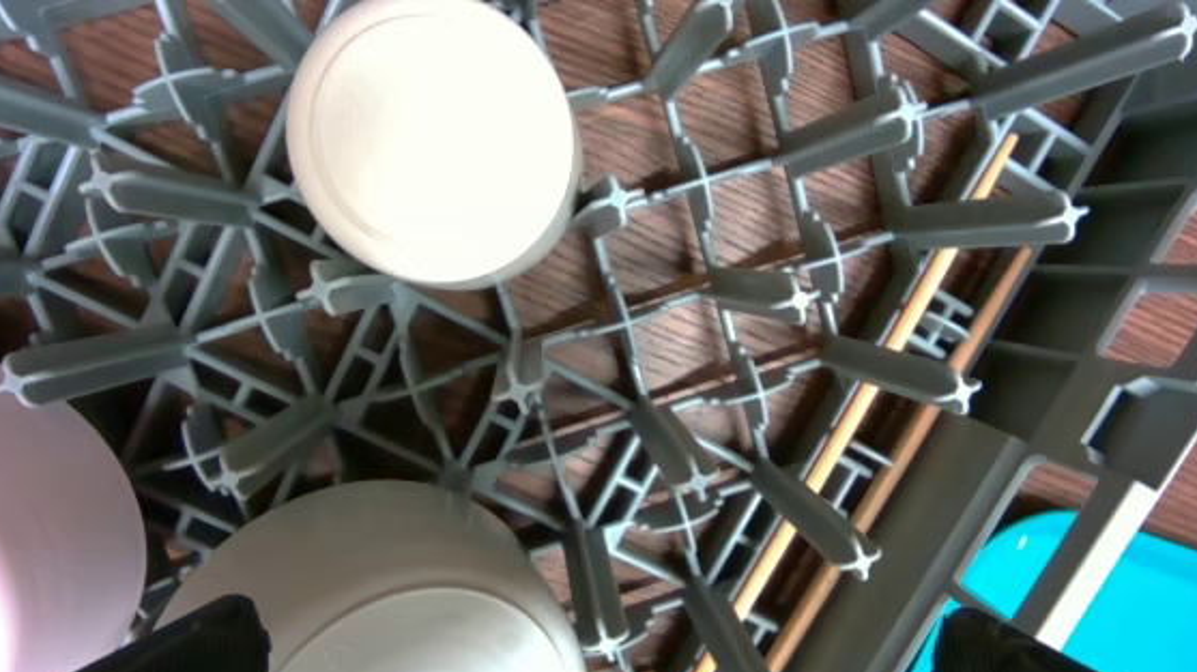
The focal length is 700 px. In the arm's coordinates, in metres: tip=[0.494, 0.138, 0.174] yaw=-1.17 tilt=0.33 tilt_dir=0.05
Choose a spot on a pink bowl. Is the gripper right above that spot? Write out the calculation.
Pink bowl: pixel (1, 561)
Spot straight below the gripper: (546, 414)
Offset right in the picture ≈ -0.139 m
Offset up in the picture ≈ -0.023 m
Picture right, in the arm's axes = (cos(yaw), sin(yaw)) = (cos(-1.17), sin(-1.17)) = (0.390, -0.921)
Picture up, in the arm's axes = (-sin(yaw), cos(yaw)) = (0.921, 0.390)
Move = offset right * picture right + offset up * picture up = -0.139 * (0.390, -0.921) + (-0.023) * (0.921, 0.390) = (-0.075, 0.119) m
Goal = tip + move = (0.494, 0.138) + (-0.075, 0.119) = (0.419, 0.257) m
Distance to move = sqrt((-0.075)^2 + 0.119^2) = 0.141 m
Lined up (within 0.02 m)? 0.141 >= 0.02, so no
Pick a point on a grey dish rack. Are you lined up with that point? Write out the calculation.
Grey dish rack: pixel (774, 280)
Spot straight below the gripper: (546, 414)
Offset right in the picture ≈ 0.064 m
Offset up in the picture ≈ 0.049 m
Picture right, in the arm's axes = (cos(yaw), sin(yaw)) = (cos(-1.17), sin(-1.17)) = (0.390, -0.921)
Picture up, in the arm's axes = (-sin(yaw), cos(yaw)) = (0.921, 0.390)
Move = offset right * picture right + offset up * picture up = 0.064 * (0.390, -0.921) + 0.049 * (0.921, 0.390) = (0.070, -0.040) m
Goal = tip + move = (0.494, 0.138) + (0.070, -0.040) = (0.564, 0.098) m
Distance to move = sqrt(0.070^2 + (-0.040)^2) = 0.081 m
Lined up (within 0.02 m)? 0.081 >= 0.02, so no
